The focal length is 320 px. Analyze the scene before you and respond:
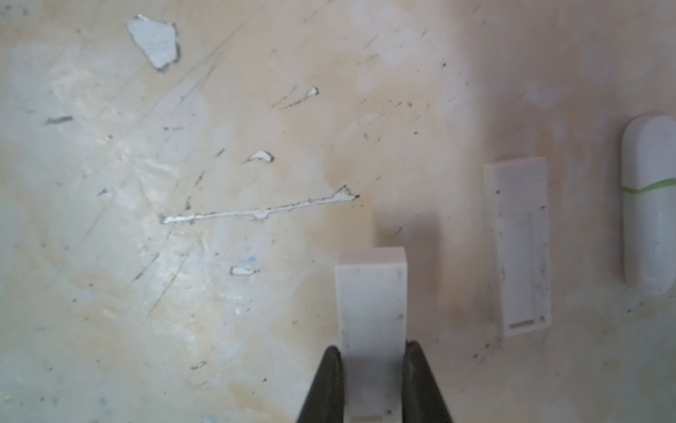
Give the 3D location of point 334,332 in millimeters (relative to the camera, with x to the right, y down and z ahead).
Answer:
(-1, 38, 113)

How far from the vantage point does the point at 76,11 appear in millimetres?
86

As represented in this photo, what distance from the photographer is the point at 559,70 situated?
0.09 meters

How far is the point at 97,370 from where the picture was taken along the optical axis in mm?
112

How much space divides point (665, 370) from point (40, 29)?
0.24 metres

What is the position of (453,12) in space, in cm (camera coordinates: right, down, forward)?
(3.5, -5.6, 8.8)

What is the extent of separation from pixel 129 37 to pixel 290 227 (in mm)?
65

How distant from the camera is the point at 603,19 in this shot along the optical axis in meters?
0.09

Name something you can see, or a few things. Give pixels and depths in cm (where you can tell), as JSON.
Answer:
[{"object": "white rectangular usb drive", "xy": [372, 291], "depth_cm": 8.4}, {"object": "green band", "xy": [650, 188]}]

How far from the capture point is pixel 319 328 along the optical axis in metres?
0.11

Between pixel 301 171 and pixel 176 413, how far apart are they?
87 millimetres

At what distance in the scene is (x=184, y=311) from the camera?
10.8cm

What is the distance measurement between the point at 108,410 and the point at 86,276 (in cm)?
4.3

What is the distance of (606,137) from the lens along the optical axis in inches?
3.91

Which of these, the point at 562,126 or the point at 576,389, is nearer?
the point at 562,126

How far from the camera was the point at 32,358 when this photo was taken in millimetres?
110

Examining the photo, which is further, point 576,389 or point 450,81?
point 576,389
